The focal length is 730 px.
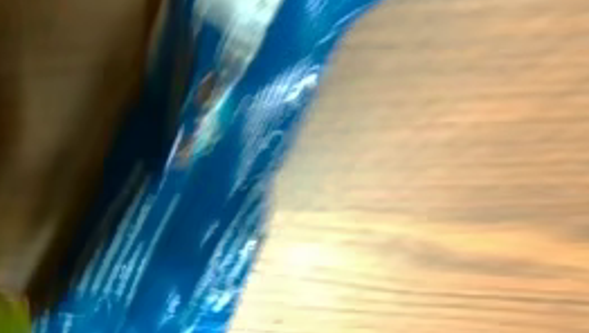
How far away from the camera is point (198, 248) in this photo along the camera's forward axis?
16.3cm

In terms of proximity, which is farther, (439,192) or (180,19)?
(439,192)

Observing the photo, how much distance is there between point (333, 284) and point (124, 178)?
84 mm

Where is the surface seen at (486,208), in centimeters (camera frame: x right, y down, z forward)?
(5.2, 1.1, 20.8)

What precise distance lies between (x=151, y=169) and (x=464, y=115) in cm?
8.5

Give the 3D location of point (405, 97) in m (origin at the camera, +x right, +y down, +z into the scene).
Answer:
(0.027, -0.017, 0.188)

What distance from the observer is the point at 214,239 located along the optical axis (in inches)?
6.40

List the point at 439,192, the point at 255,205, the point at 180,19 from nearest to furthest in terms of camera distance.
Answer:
the point at 180,19
the point at 255,205
the point at 439,192

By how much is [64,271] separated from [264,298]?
0.067 meters

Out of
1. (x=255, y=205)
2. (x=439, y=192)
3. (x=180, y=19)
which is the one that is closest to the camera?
(x=180, y=19)

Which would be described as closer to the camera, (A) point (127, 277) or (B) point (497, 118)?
(A) point (127, 277)

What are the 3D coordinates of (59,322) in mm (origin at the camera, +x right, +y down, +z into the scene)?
(-60, 40, 180)

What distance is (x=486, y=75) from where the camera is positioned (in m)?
0.186

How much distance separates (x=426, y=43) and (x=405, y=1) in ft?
0.041

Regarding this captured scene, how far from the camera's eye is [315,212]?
204 mm

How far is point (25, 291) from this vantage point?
211mm

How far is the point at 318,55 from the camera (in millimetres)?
140

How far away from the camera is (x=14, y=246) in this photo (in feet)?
0.666

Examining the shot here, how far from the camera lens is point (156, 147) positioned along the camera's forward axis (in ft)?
0.487

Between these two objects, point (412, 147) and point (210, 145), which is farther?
point (412, 147)

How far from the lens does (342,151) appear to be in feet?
0.639

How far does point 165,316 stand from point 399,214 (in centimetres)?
7.1
